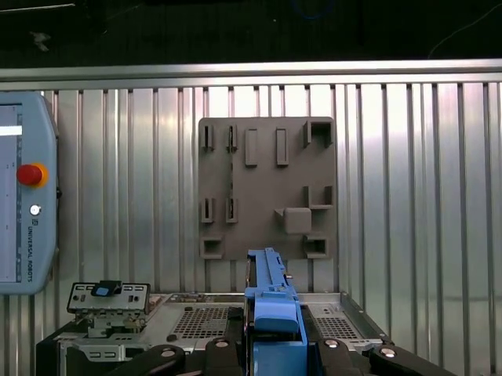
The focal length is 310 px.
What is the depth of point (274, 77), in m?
0.480
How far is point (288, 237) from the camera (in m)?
0.471
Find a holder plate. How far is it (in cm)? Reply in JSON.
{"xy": [267, 189], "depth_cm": 46.8}
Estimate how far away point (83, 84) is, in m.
0.483
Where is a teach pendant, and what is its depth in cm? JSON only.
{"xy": [23, 197], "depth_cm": 44.0}
